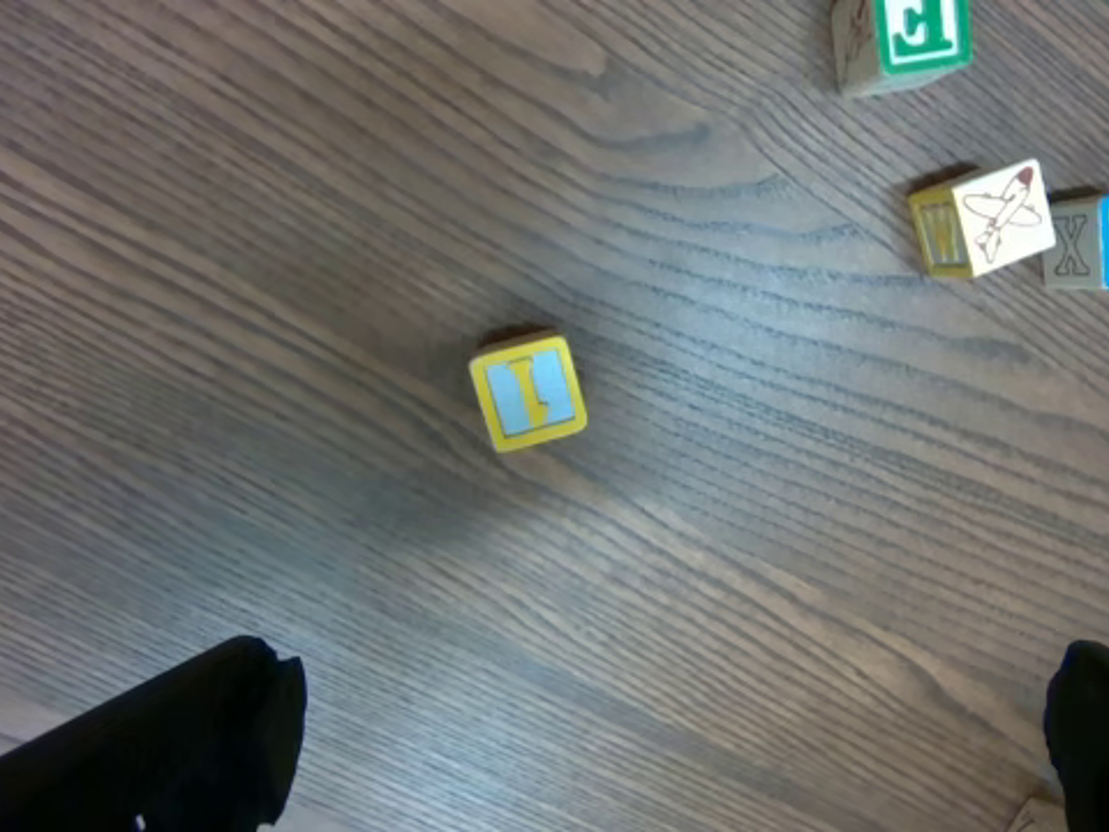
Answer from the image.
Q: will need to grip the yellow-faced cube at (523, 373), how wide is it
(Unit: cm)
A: Close to 2.9 centimeters.
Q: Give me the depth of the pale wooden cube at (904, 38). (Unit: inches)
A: About 8.8 inches.
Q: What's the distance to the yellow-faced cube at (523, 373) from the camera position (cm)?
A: 22.4 centimeters from the camera.
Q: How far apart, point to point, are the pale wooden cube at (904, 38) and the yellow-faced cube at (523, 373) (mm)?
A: Roughly 151 millimeters.
